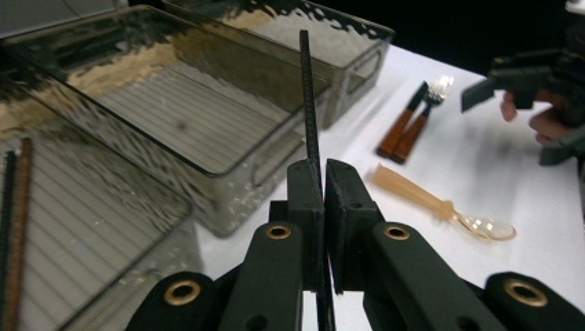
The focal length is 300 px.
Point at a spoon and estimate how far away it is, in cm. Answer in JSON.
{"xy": [484, 226], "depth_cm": 27.4}
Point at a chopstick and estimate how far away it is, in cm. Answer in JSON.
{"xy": [17, 174], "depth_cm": 25.1}
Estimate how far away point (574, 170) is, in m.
0.345
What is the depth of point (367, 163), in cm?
31.6
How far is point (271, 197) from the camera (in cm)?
26.9
